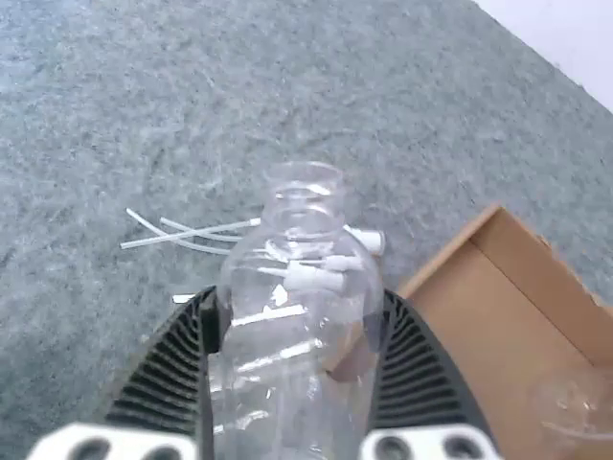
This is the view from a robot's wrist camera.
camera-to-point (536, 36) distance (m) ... 0.417
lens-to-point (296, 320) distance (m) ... 0.123
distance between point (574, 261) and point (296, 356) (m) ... 0.300
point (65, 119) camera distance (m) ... 0.308
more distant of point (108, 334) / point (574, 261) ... point (574, 261)
